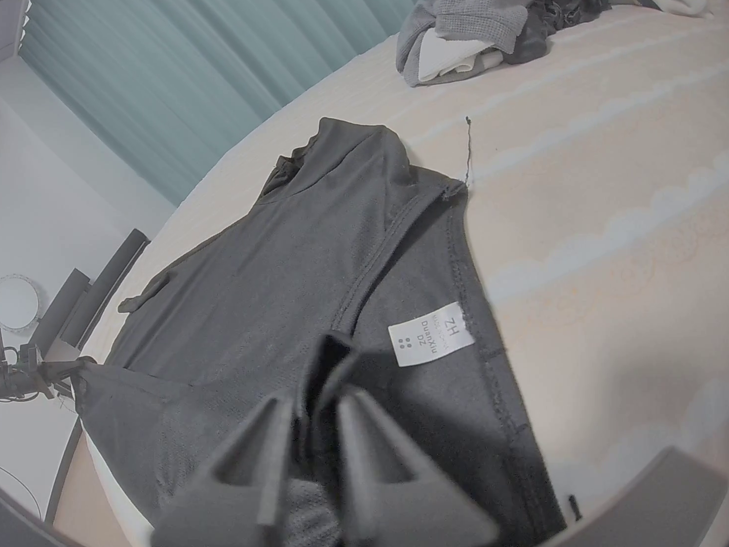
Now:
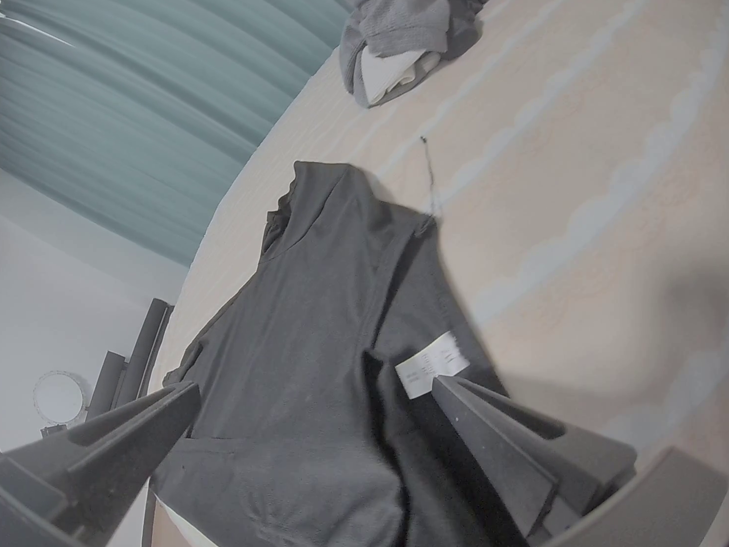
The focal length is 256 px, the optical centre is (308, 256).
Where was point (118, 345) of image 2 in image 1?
[86, 265]
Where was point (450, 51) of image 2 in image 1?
[515, 55]
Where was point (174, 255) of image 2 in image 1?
[167, 191]
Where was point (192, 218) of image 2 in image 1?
[196, 160]
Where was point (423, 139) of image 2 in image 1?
[467, 120]
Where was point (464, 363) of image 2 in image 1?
[468, 339]
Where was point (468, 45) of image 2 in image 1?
[534, 56]
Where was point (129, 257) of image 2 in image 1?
[122, 180]
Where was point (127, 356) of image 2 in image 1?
[92, 278]
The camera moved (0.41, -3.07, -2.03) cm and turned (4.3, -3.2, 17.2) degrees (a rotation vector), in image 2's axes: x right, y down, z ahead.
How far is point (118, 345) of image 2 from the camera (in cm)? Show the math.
In image 1: (86, 265)
Lens distortion: too large to triangulate
Depth ≈ 194.2 cm
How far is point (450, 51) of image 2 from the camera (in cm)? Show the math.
In image 1: (515, 55)
Lens distortion: too large to triangulate
Depth ≈ 19.0 cm
